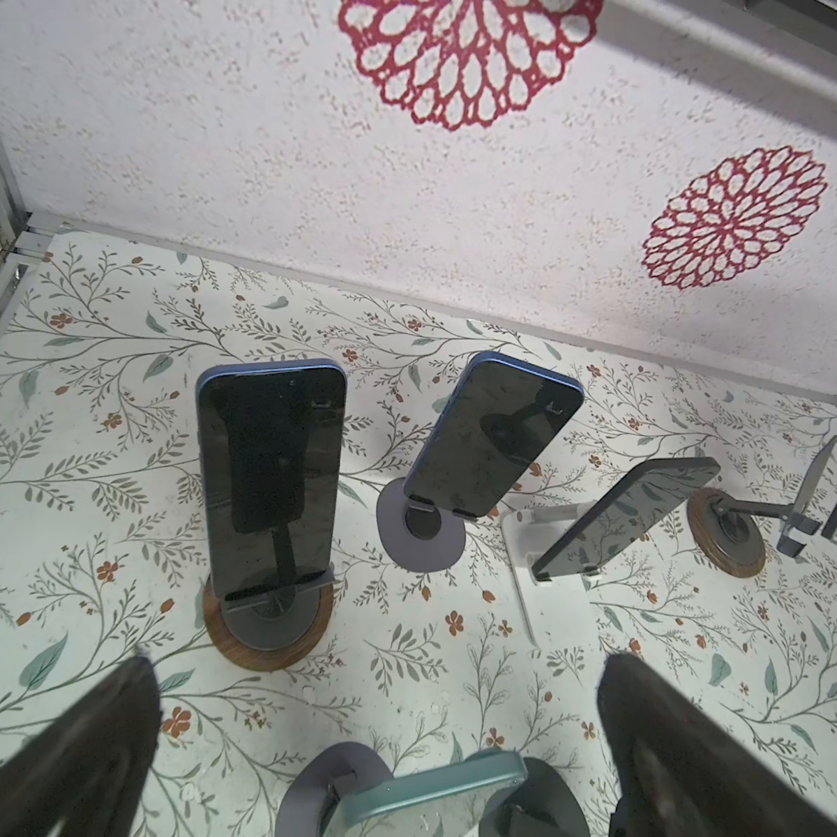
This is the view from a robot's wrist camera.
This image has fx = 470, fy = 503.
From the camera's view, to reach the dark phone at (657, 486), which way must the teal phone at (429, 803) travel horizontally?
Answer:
right
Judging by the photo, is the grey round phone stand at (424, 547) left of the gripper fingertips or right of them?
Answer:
right
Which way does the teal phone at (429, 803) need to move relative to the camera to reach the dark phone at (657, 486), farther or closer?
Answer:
farther
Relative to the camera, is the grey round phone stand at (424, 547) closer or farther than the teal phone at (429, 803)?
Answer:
farther
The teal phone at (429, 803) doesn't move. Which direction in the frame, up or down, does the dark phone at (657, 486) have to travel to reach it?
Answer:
down
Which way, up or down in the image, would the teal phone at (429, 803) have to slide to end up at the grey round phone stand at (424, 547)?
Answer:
up
